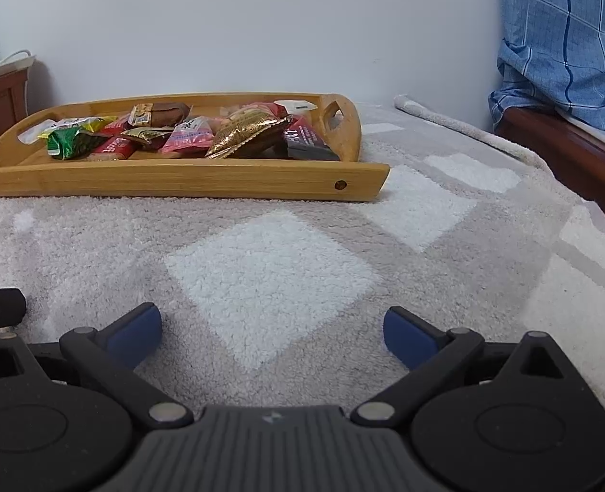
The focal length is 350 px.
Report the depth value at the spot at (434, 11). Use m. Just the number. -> 0.535
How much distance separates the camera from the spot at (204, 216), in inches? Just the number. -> 8.6
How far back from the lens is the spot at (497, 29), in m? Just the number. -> 0.544
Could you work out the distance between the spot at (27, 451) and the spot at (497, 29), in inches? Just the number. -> 32.1
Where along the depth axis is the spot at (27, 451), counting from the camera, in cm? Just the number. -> 3.7
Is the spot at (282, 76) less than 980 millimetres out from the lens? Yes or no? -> Yes
